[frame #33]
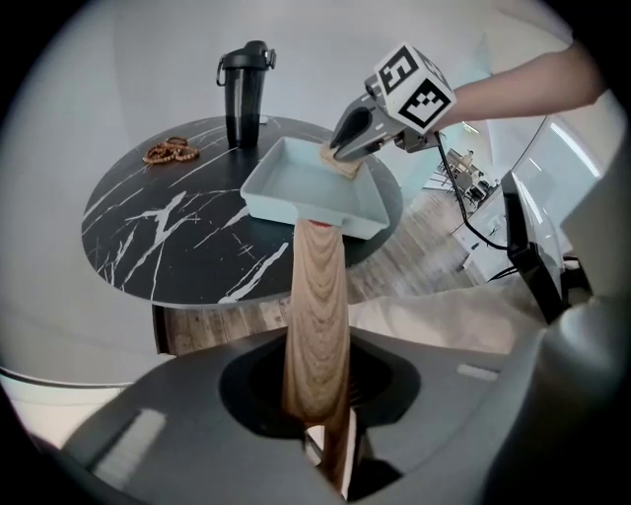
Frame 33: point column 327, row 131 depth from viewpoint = 49.1 centimeters.
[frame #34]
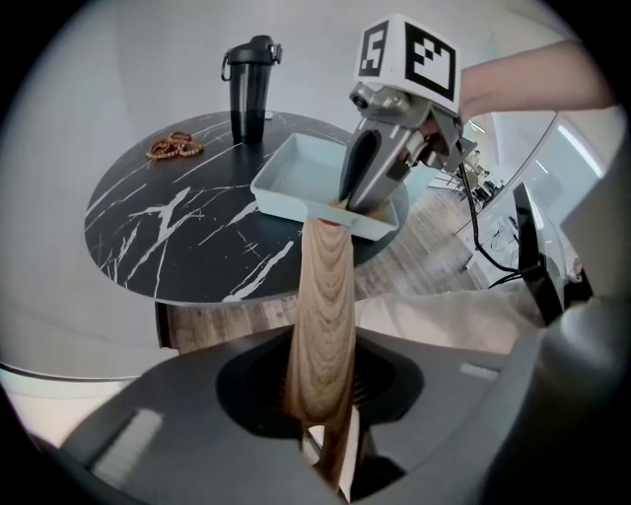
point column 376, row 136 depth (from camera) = 12.5 centimeters.
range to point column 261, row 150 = 25.5 centimeters.
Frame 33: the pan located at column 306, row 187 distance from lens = 22.0 centimeters.
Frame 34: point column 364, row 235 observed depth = 17.2 centimeters.
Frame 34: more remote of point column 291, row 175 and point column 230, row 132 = Point column 230, row 132.
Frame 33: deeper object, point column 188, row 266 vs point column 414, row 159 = Point column 414, row 159.
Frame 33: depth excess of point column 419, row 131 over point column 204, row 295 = 2.6 centimeters.
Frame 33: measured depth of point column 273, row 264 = 14.1 centimeters.
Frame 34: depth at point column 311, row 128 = 40.6 centimeters.
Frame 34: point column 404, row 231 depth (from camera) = 130.2 centimeters.
